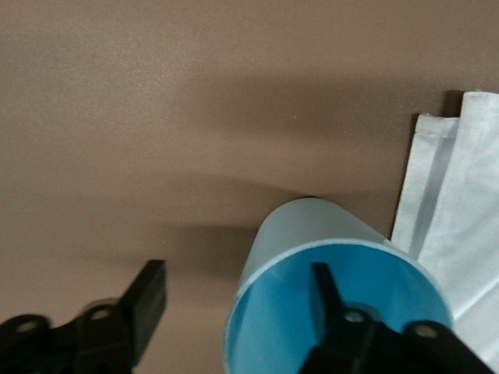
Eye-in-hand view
Prompt: How do I get my jaws over to the cloth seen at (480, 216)? Need all three directions. (in cm) No need to be exact.
Response: 13cm right, 2cm up, 3cm forward

